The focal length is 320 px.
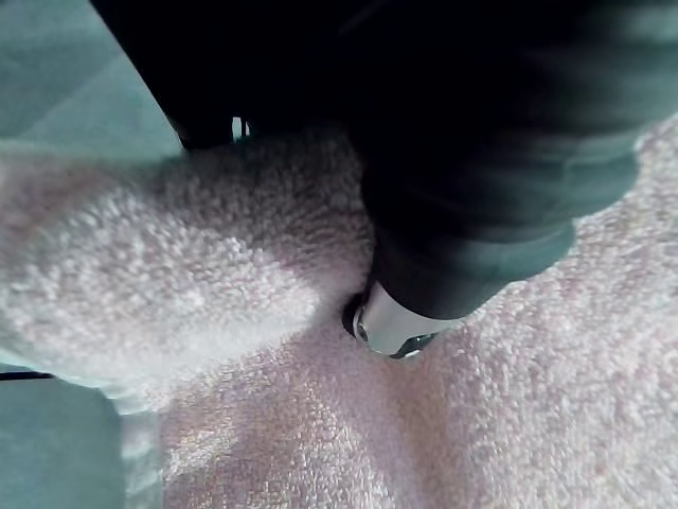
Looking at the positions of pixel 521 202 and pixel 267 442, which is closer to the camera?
pixel 521 202

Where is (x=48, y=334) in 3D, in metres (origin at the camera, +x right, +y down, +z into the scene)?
(-0.106, 0.024, 0.114)

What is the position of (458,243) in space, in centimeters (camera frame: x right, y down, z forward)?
(2.5, -0.5, 7.2)

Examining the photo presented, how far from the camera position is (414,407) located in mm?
127

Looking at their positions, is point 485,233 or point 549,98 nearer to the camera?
point 549,98

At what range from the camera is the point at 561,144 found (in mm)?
52

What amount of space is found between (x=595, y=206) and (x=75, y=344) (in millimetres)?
164

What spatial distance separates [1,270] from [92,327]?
32 millimetres

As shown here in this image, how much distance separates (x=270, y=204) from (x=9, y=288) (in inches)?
3.85

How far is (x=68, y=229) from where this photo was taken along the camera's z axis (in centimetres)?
10.9

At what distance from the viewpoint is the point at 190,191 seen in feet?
0.325

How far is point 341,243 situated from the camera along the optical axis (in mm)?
97

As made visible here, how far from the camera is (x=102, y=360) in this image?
0.117 m

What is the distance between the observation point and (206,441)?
13.0 cm

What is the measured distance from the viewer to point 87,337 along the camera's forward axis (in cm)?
11.5

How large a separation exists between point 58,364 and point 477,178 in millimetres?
152

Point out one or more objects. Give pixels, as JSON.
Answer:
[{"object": "towel", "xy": [212, 266]}]

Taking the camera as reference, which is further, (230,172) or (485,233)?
(230,172)
